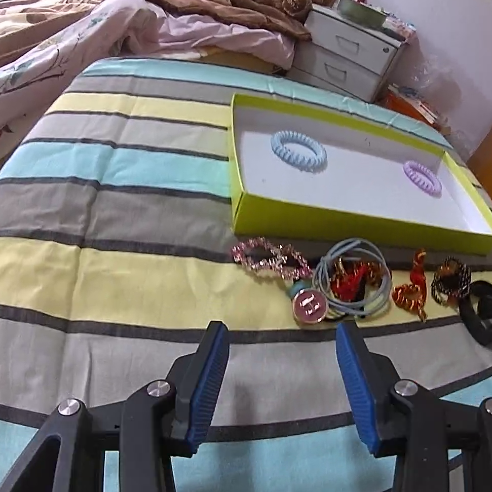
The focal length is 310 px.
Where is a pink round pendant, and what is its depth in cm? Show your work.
Position in the image: (309, 304)
Endpoints: (292, 306), (328, 306)
Size in the image = 328 - 292 = 36 px
Actual size: about 2.0 cm
Distance = focal length * actual size / size in the image = 310 * 2.0 / 36 = 17.2 cm
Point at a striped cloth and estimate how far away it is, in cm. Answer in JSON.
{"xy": [92, 269], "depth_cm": 15.0}
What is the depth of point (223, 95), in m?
0.327
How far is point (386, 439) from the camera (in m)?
0.063
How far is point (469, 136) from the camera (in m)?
1.437
